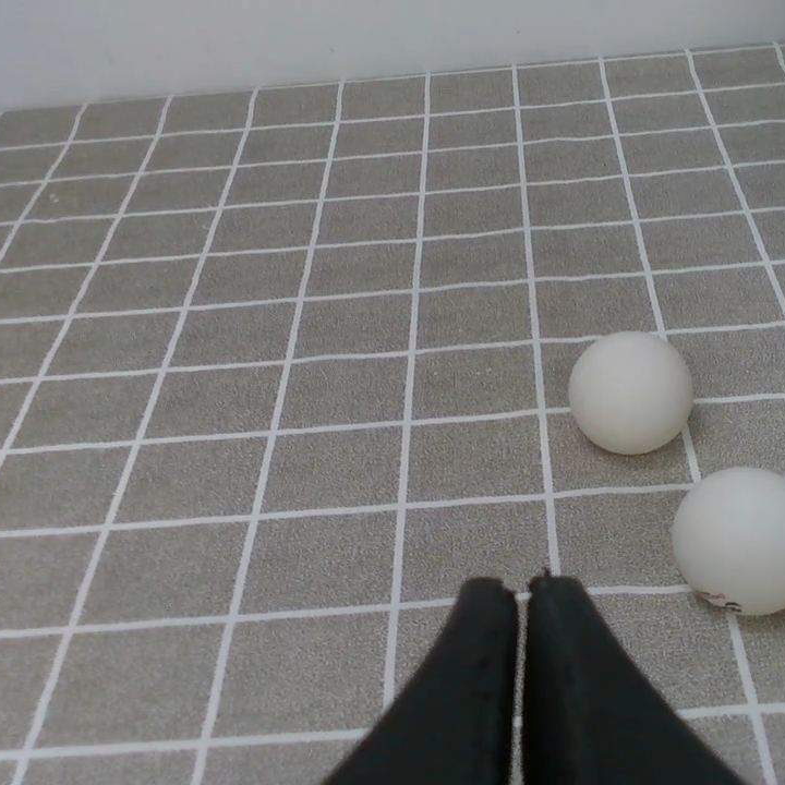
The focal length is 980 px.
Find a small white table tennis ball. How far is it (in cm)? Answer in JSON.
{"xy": [749, 527], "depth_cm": 25.7}
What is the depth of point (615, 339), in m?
0.318
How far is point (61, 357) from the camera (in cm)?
38.5
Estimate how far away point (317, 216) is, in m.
0.450
